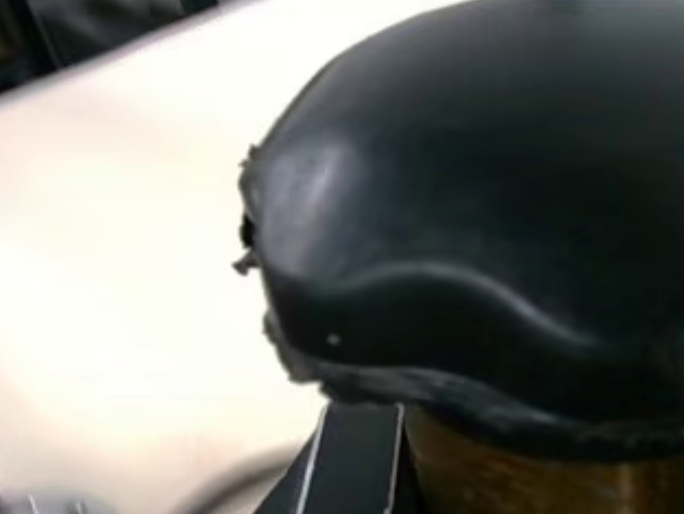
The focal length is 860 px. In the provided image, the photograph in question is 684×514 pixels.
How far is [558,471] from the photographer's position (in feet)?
0.182

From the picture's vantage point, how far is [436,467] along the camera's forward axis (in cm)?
6.3

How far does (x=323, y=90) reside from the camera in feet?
0.207

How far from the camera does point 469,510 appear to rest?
0.203ft

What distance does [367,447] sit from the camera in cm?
7.0

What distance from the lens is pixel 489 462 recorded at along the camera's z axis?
0.190 feet

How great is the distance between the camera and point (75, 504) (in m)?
0.237

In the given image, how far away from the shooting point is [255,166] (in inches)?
2.48
